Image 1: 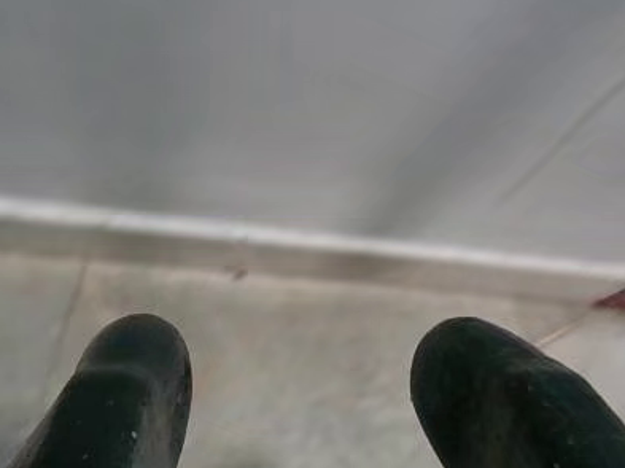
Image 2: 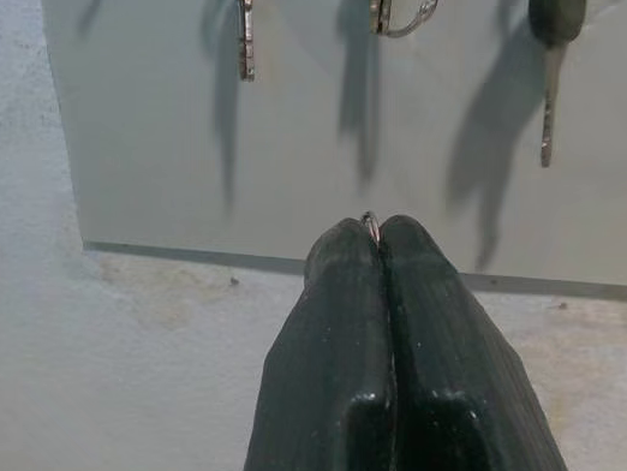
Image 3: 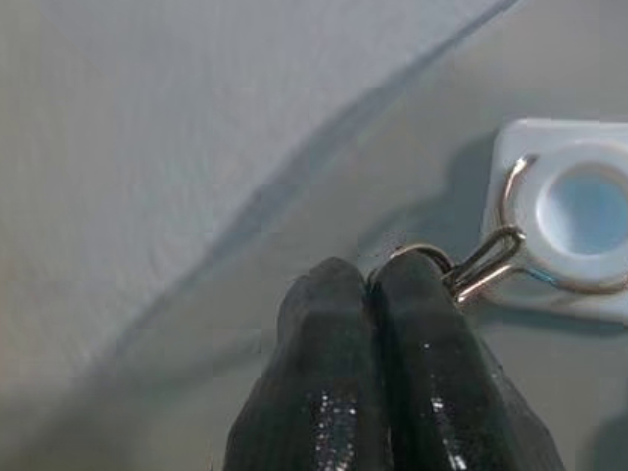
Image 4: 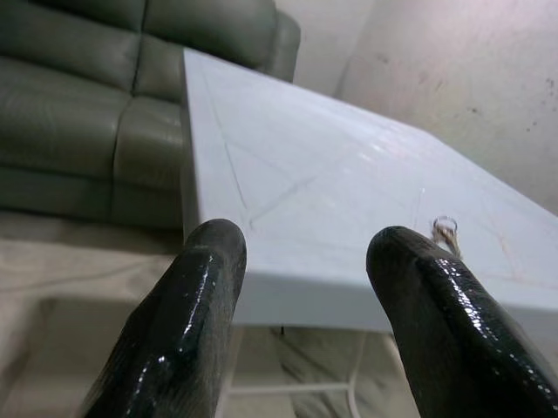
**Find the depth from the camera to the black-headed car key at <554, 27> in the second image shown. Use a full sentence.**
Looking through the camera, the black-headed car key at <554, 27> in the second image shown is about 16.4 cm away.

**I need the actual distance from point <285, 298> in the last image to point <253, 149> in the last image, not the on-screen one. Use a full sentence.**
The real-world distance between point <285, 298> in the last image and point <253, 149> in the last image is approximately 21.4 cm.

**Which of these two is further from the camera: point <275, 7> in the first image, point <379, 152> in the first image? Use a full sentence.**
Checking point <275, 7> in the first image against point <379, 152> in the first image, the farther from the camera turns out to be point <379, 152> in the first image.

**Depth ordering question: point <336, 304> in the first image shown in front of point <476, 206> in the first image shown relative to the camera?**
no

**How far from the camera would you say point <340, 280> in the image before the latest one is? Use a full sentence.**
The camera sees point <340, 280> in the image before the latest one at a depth of 8.9 cm.

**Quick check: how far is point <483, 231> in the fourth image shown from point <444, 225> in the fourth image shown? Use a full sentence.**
The distance separating point <483, 231> in the fourth image shown and point <444, 225> in the fourth image shown is roughly 7.9 cm.

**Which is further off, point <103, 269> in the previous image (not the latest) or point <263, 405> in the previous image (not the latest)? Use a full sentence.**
Of point <103, 269> in the previous image (not the latest) and point <263, 405> in the previous image (not the latest), the one sitting further away is point <103, 269> in the previous image (not the latest).

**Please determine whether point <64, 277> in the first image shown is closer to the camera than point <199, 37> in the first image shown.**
no

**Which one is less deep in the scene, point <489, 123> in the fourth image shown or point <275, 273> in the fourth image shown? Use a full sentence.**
Between point <489, 123> in the fourth image shown and point <275, 273> in the fourth image shown, the lens is nearest to point <275, 273> in the fourth image shown.

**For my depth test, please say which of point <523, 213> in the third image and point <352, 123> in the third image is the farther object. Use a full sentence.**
Comparing how far point <523, 213> in the third image and point <352, 123> in the third image are from the camera, the farther is point <352, 123> in the third image.

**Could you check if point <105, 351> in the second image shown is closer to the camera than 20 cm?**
no

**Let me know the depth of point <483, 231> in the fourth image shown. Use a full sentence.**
Seen from the camera, point <483, 231> in the fourth image shown lies at a depth of 42.5 cm.

